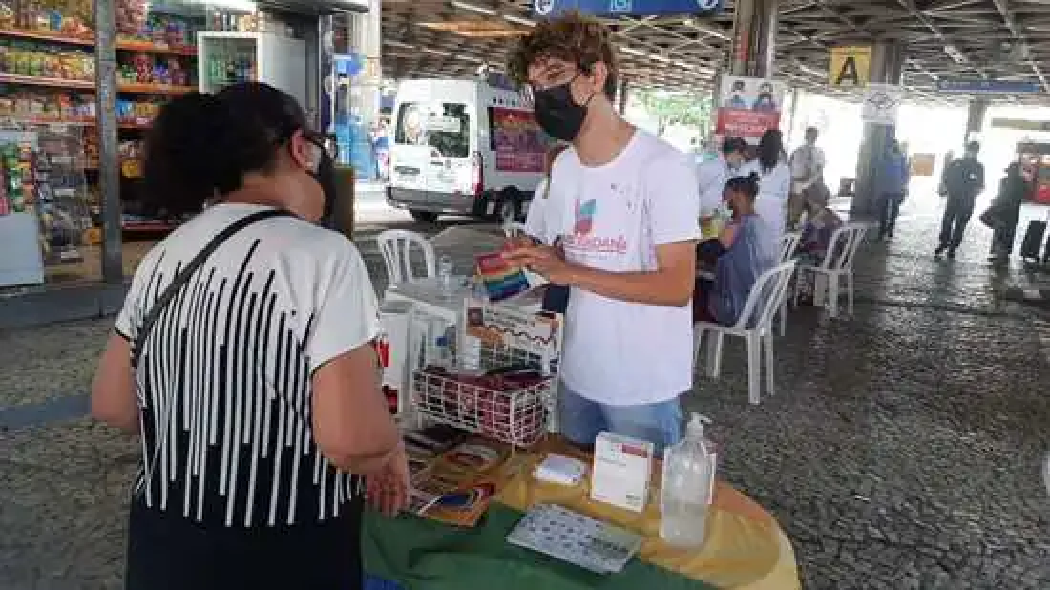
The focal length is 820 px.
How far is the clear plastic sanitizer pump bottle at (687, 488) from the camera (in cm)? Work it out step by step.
Edges: (694, 412), (682, 547)
True span ≈ 25.3 cm
Span in pixels = √((694 − 682)² + (547 − 412)²) = 136 px
Distance from the camera = focal length × true span ÷ span in pixels = 820 × 25.3 ÷ 136 = 152.5 cm
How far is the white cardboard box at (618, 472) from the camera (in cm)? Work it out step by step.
Edges: (626, 436), (617, 507)
True span ≈ 14.0 cm
Span in pixels = √((626 − 617)² + (507 − 436)²) = 72 px
Distance from the camera = focal length × true span ÷ span in pixels = 820 × 14.0 ÷ 72 = 159.4 cm
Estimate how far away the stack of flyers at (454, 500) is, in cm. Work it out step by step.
Edges: (411, 496), (494, 496)
True span ≈ 15.9 cm
Span in pixels = 494 − 411 = 83 px
Distance from the camera = focal length × true span ÷ span in pixels = 820 × 15.9 ÷ 83 = 157.1 cm
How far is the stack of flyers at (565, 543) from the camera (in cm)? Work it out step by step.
Edges: (520, 519), (632, 557)
True span ≈ 21.2 cm
Span in pixels = √((632 − 520)² + (557 − 519)²) = 118 px
Distance from the camera = focal length × true span ÷ span in pixels = 820 × 21.2 ÷ 118 = 147.3 cm
